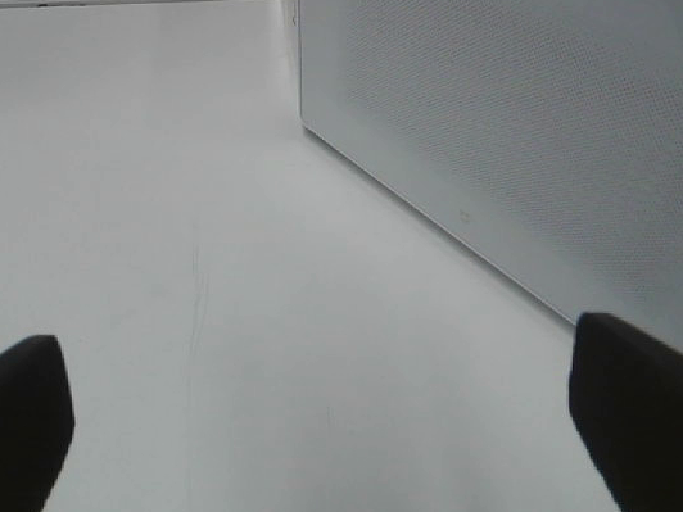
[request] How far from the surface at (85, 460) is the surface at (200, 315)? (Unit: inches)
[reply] 4.2
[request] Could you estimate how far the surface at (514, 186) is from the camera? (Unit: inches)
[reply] 14.8
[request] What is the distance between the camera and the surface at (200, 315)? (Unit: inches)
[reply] 16.6
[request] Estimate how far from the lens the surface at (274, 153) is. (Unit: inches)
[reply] 20.2
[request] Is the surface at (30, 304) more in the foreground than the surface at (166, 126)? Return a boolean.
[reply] true
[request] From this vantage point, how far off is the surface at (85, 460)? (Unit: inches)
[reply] 14.3
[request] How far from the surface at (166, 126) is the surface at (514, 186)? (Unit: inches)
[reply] 11.9
